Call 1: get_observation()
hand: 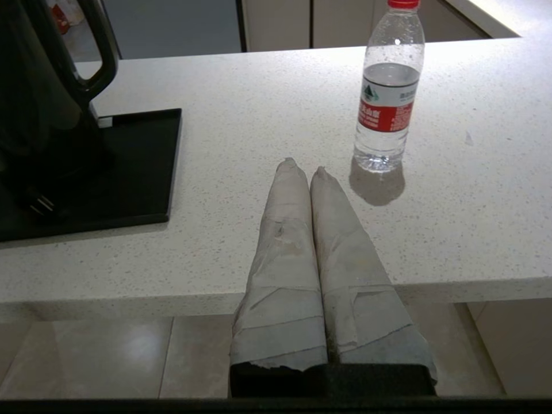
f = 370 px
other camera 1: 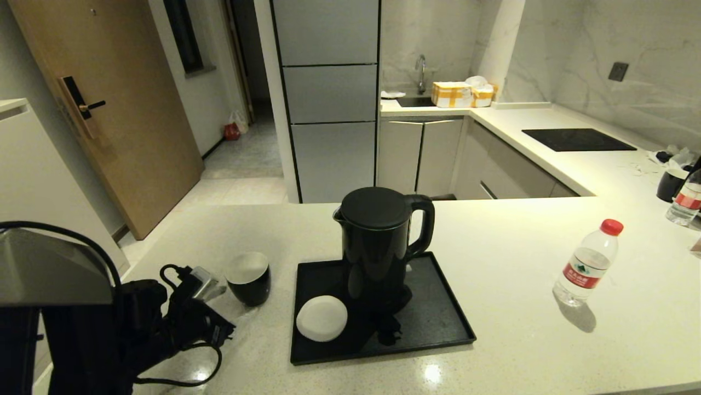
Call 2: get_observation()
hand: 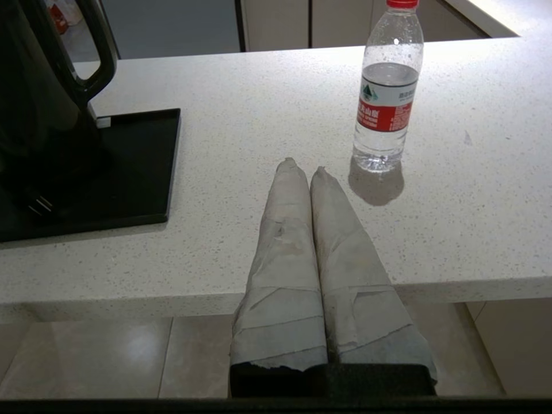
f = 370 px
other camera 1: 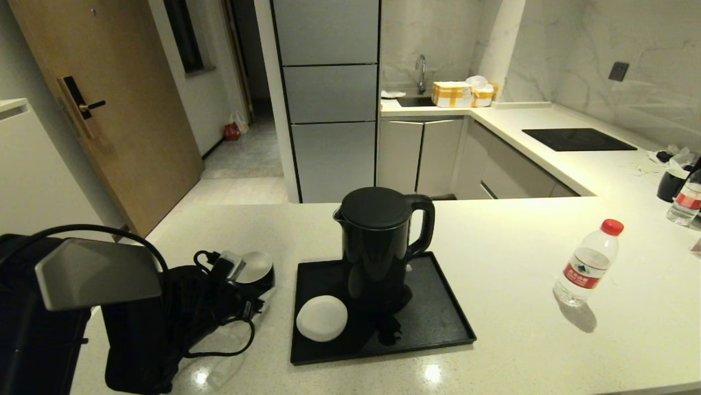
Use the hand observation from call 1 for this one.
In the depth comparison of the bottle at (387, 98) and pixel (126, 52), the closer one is the bottle at (387, 98).
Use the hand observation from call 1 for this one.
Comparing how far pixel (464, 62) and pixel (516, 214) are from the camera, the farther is pixel (464, 62).
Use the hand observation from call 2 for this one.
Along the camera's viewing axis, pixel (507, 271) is 13.8 inches out.
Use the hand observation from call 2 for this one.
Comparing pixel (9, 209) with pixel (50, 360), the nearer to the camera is pixel (9, 209).
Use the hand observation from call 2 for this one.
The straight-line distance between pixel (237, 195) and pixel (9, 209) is 11.0 inches.
